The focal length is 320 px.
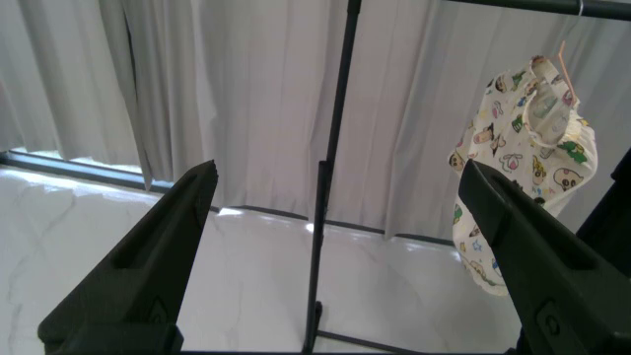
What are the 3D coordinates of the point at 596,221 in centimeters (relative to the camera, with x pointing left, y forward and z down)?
(-48.3, 54.2, 7.2)

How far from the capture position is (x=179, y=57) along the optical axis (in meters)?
1.438

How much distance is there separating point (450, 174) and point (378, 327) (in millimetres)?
803

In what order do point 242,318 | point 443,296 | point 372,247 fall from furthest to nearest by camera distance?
point 372,247 > point 443,296 > point 242,318

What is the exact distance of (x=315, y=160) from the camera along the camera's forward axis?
5.262ft

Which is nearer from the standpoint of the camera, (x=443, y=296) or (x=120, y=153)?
(x=443, y=296)

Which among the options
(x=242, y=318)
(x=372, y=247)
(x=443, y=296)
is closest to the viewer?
(x=242, y=318)

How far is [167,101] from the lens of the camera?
154.2cm

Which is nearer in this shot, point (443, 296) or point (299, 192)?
point (443, 296)

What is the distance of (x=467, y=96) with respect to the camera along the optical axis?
1382 mm

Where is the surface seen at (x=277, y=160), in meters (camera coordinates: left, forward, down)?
(0.190, 1.678, -0.099)

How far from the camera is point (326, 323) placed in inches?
48.69

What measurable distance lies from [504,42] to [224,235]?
1.487 metres

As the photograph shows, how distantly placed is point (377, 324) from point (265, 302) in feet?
1.481

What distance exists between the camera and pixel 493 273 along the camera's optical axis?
0.655m

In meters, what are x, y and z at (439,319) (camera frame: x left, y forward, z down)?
(-0.513, 1.305, 0.573)

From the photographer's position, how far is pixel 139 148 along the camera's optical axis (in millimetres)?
1581

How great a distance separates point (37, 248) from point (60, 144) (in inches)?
27.40

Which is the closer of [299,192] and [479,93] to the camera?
[479,93]

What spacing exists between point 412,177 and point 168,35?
4.297 ft

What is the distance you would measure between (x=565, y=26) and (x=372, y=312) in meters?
1.290

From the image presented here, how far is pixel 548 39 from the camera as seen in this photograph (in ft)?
3.842

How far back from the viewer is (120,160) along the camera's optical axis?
5.967ft
